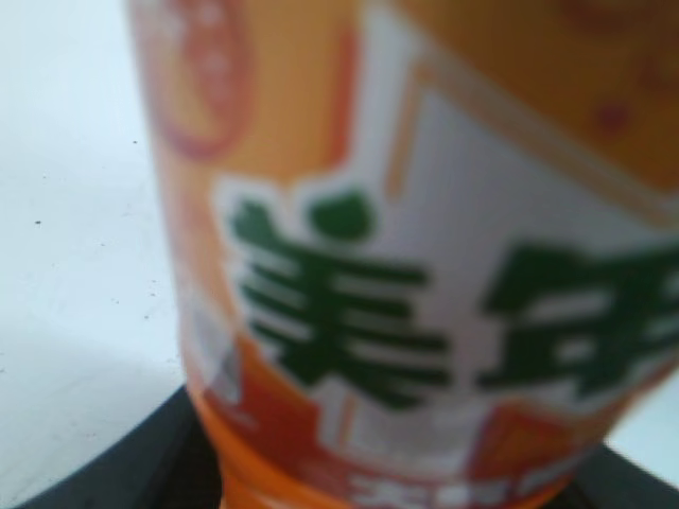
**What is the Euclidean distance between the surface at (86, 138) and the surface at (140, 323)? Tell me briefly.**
It's about 12.8 cm.

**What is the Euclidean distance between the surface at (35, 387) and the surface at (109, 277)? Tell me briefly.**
It's about 5.0 cm.

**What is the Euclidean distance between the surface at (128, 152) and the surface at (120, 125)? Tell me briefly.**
It's about 2.5 cm.

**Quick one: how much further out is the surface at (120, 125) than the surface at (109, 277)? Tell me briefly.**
By about 7.2 cm.

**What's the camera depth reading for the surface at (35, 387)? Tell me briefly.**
Approximately 17.8 cm.

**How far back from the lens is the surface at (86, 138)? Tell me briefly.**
Approximately 27.6 cm.

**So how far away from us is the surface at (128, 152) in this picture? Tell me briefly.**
Its depth is about 27.0 cm.

